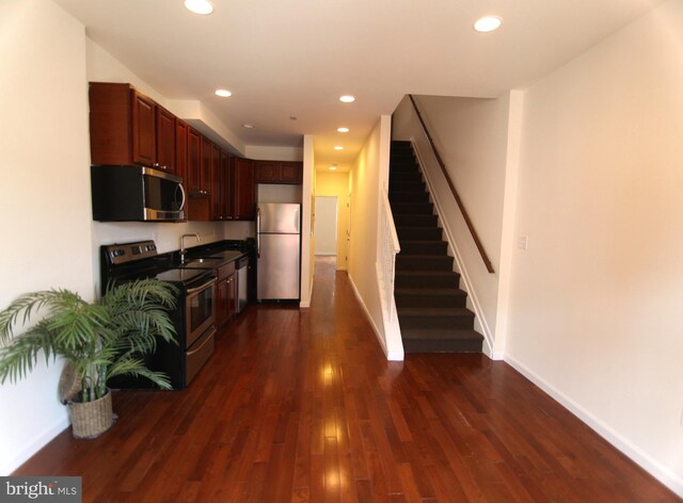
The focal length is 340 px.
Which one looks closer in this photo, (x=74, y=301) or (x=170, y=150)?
(x=74, y=301)

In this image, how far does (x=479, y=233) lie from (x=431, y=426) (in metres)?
2.16

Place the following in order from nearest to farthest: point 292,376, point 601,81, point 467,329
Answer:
point 601,81 → point 292,376 → point 467,329

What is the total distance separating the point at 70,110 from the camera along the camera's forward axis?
2.17m

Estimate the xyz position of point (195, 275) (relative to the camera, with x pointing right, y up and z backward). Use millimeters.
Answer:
(-1272, -210, -2994)

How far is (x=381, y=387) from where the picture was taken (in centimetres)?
283

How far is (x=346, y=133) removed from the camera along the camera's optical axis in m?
4.92

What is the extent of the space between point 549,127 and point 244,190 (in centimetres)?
423

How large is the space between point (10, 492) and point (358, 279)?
4833 mm

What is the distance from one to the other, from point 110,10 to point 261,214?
3.41 meters

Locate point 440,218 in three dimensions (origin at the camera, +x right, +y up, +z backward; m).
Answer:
(1.42, 0.47, -4.95)

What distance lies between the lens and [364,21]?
2080 millimetres

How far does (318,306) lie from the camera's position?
548 centimetres

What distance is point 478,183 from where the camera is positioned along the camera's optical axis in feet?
12.3

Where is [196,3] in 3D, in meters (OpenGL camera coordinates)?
(-0.82, 1.41, -1.94)

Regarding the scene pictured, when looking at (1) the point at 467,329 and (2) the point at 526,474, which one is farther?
(1) the point at 467,329

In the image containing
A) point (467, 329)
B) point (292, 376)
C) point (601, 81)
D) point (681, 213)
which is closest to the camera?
point (681, 213)

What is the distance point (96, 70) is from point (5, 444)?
244 centimetres

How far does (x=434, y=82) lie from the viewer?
300 centimetres

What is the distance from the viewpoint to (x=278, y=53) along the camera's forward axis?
252 cm

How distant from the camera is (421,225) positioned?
5.06 meters

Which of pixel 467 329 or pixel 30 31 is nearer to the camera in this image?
pixel 30 31

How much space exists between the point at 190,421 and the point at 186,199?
2.11 metres
